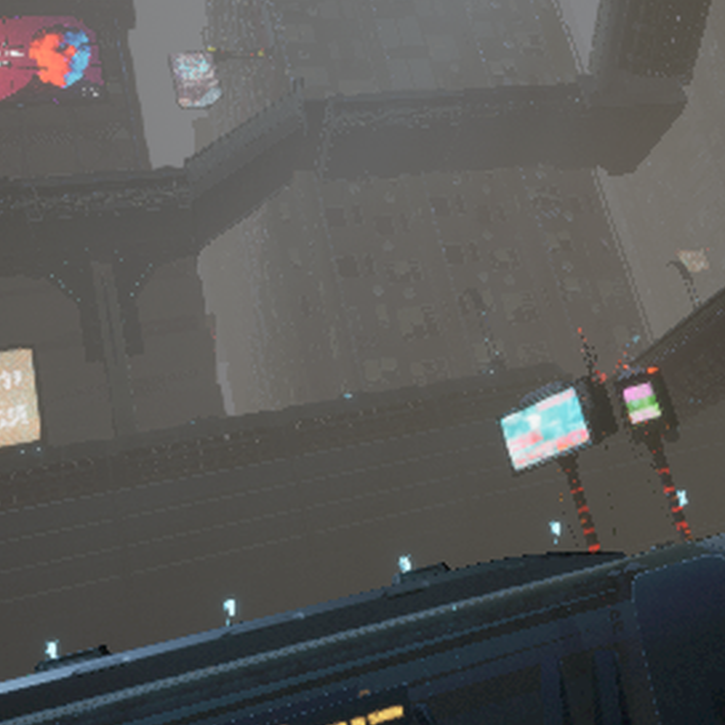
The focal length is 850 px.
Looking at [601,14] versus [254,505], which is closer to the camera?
[254,505]

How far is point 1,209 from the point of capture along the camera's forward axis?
33764mm

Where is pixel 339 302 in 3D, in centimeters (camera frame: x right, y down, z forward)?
(-95, -310, 4452)

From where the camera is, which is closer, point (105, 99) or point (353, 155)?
point (353, 155)

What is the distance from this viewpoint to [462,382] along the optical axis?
34.2m

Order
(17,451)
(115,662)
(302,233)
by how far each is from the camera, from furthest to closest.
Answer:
(302,233) → (17,451) → (115,662)

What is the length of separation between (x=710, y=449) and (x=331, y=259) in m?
21.3

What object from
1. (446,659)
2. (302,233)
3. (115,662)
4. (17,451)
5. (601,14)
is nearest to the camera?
(115,662)

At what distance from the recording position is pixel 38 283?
1749 inches

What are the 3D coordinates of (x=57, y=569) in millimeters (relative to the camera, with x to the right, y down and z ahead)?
(-9627, 6648, 28750)

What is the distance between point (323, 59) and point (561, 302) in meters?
19.6

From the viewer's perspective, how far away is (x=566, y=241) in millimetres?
48302

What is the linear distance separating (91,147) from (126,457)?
21.4m

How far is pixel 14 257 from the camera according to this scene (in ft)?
119

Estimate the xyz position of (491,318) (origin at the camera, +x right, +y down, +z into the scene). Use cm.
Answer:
(716, -238, 4561)

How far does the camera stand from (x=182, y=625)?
2889 centimetres

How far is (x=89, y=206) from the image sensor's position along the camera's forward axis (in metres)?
34.5

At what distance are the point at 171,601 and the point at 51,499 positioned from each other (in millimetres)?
5284

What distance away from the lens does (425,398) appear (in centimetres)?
3339

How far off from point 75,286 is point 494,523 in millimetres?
19284

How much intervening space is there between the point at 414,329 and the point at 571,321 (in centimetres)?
875

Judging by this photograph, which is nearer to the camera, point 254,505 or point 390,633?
point 390,633

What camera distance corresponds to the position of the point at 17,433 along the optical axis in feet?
133
